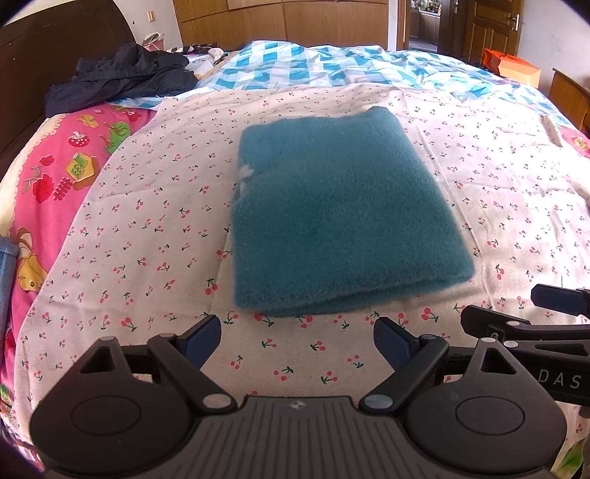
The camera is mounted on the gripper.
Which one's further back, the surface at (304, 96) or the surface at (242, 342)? In this photo, of the surface at (304, 96) and the surface at (242, 342), the more distant one is the surface at (304, 96).
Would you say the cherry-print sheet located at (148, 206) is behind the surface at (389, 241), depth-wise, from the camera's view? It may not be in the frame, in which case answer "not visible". yes
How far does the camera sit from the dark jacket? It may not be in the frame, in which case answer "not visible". The image puts the dark jacket at a depth of 18.5 inches.
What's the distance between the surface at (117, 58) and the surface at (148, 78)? Going straight from the surface at (117, 58) to the surface at (148, 78) covers 6.5 inches.
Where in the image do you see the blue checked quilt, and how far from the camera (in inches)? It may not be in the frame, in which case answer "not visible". (332, 66), 26.9 inches
